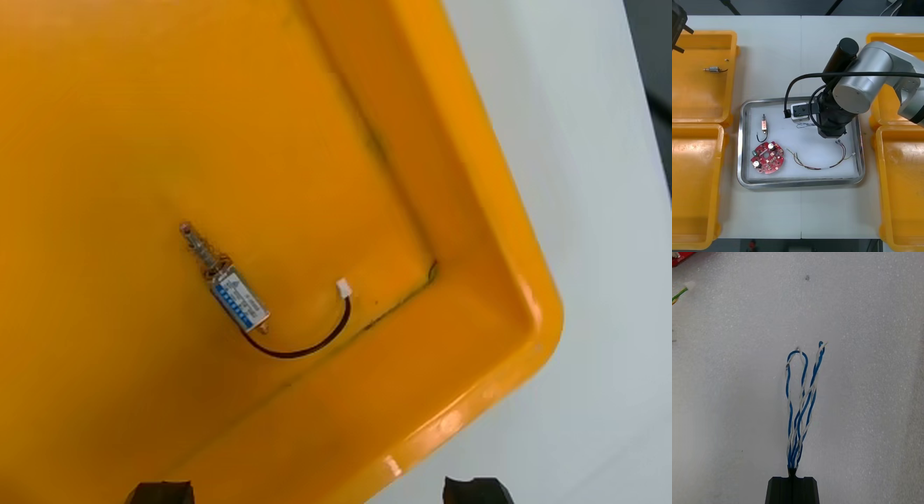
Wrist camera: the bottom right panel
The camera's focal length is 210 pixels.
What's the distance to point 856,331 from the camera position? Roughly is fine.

0.12 meters.

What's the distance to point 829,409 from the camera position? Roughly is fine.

0.13 meters.

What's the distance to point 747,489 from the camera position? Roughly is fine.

0.13 meters.

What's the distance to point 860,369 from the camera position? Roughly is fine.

0.12 meters.

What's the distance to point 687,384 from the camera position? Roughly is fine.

0.12 meters.

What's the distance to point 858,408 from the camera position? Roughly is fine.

0.13 meters.

